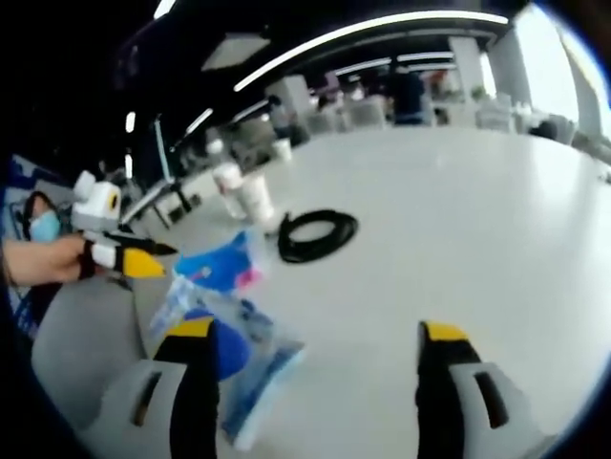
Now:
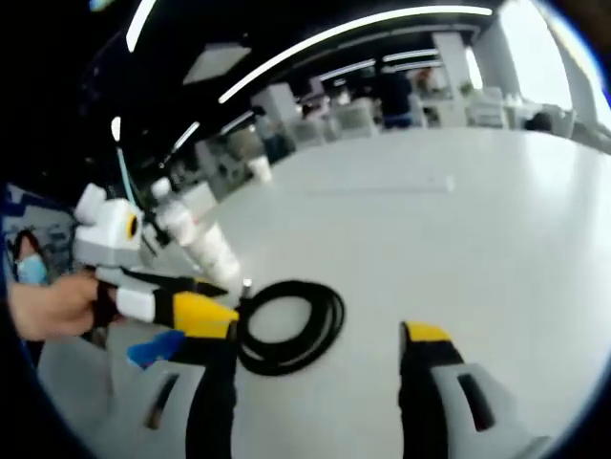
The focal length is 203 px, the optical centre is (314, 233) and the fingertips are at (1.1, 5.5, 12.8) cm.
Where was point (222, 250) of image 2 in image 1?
[265, 198]
